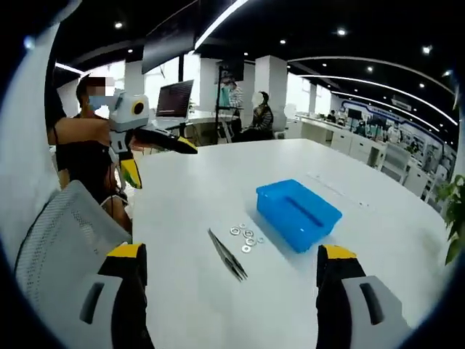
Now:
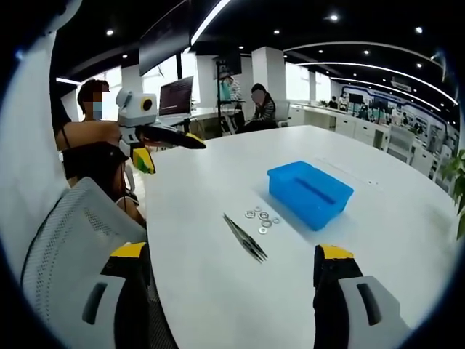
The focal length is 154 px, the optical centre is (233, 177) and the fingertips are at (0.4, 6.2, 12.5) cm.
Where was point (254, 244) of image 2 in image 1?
[236, 262]
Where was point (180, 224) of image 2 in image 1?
[165, 234]
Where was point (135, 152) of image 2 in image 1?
[122, 164]
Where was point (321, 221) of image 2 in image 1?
[305, 243]
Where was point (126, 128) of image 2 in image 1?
[116, 133]
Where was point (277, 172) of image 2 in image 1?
[267, 190]
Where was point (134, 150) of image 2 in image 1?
[122, 161]
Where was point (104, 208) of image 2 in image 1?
[92, 213]
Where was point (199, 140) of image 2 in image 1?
[192, 146]
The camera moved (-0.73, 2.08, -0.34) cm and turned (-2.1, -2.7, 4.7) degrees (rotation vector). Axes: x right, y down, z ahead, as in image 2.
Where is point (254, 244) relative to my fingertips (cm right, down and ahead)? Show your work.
Same point in image 1: (236, 262)
Lens distortion: too large to triangulate
Depth by eye ≈ 22.9 cm
Right of the camera ≈ 3.5 cm
Down from the camera ≈ 10.7 cm
From the fingertips = (right, down, depth) - fingertips = (3.5, 10.7, 22.9) - (0.4, 6.2, 12.5) = (3.1, 4.5, 10.4) cm
Would the fingertips close on that exact spot? no
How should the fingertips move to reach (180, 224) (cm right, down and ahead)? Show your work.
Same point in image 1: (165, 234)
Lens distortion: too large to triangulate
Depth by eye ≈ 27.4 cm
Right of the camera ≈ -10.2 cm
Down from the camera ≈ 9.1 cm
From the fingertips = (right, down, depth) - fingertips = (-10.2, 9.1, 27.4) - (0.4, 6.2, 12.5) = (-10.6, 2.9, 14.9) cm
Would the fingertips close on that exact spot? no
